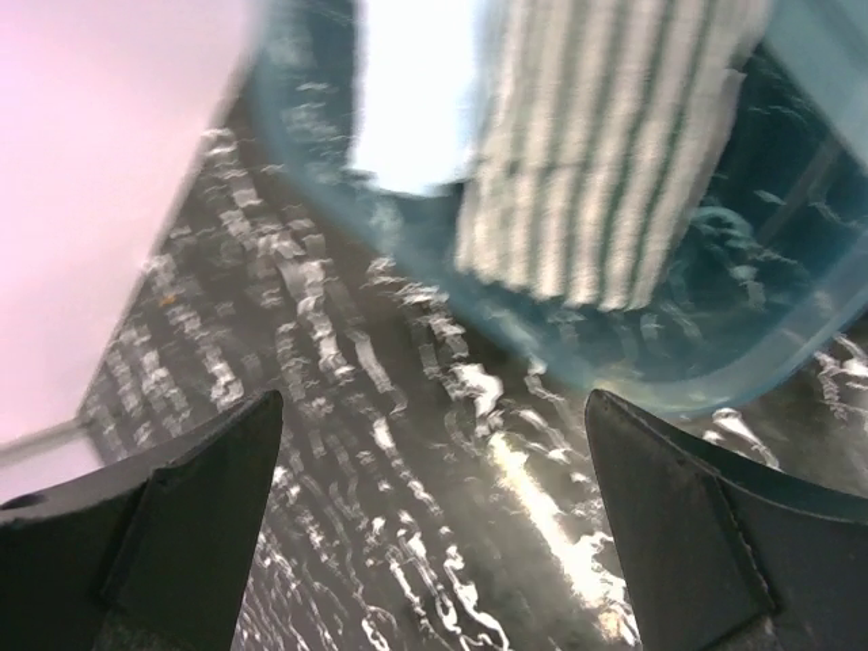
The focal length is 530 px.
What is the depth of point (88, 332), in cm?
74.1
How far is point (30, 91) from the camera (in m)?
0.39
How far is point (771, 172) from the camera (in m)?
0.26
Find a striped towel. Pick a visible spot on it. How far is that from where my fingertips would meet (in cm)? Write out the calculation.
Where the fingertips would meet: pixel (433, 400), depth ≈ 14.9 cm
Striped towel: pixel (613, 105), depth ≈ 21.6 cm
Ahead = object depth - fingertip depth = 21.6 - 14.9 = 6.7 cm
Right of the fingertips ≈ 7.3 cm
Down from the fingertips ≈ -11.2 cm
Distance = √(ahead² + right² + down²) = √(6.7² + 7.3² + (-11.2)²) = 15.0 cm
